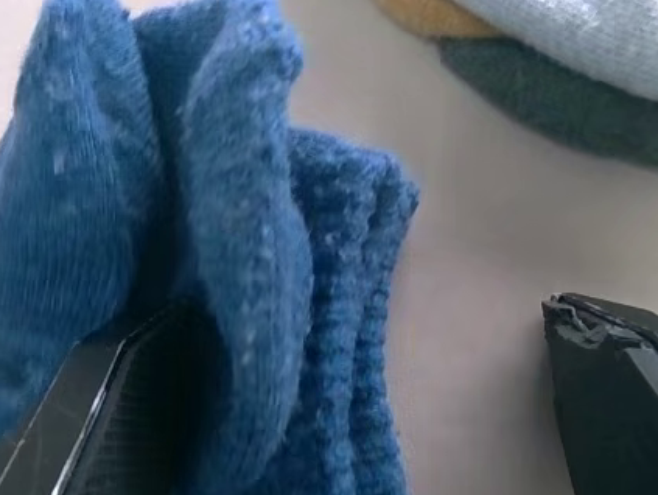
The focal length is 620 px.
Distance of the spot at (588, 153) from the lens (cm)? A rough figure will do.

11

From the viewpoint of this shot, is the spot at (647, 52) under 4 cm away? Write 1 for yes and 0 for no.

0

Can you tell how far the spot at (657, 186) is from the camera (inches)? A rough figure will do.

4

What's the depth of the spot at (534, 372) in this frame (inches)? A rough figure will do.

4

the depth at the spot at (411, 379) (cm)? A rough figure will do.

10

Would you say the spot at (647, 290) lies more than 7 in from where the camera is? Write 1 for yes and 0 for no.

0

